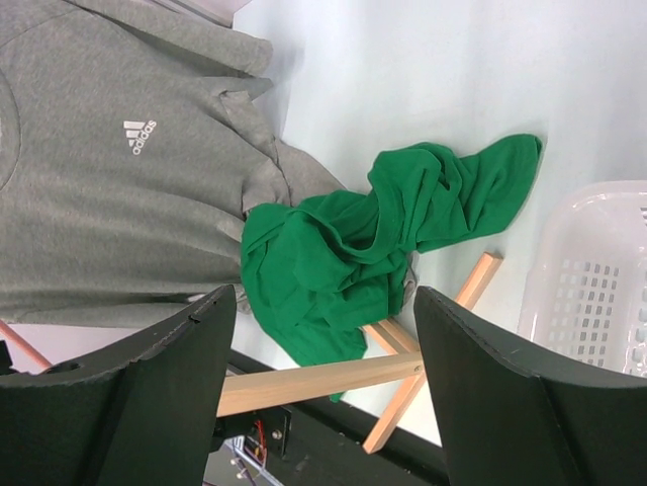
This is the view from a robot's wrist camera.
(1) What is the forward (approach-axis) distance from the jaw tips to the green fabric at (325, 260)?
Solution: 6.4 in
